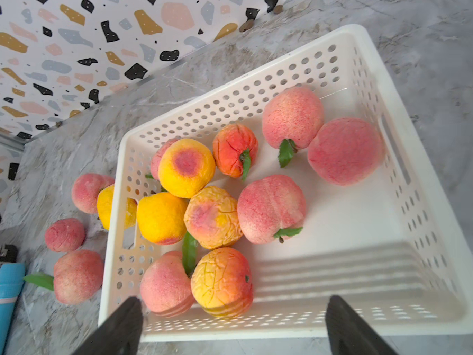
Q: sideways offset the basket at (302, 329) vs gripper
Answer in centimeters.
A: Roughly 5.1 centimeters right for the basket at (302, 329).
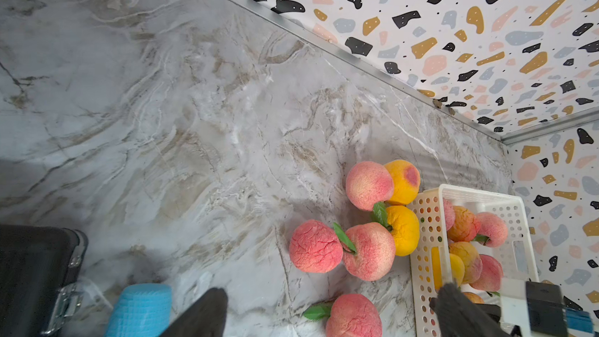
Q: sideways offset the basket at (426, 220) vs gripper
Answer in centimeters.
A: Roughly 16.0 centimeters right for the basket at (426, 220).
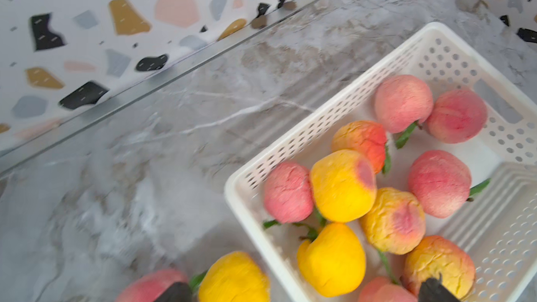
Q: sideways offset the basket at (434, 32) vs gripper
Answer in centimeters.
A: Roughly 17.0 centimeters right for the basket at (434, 32).
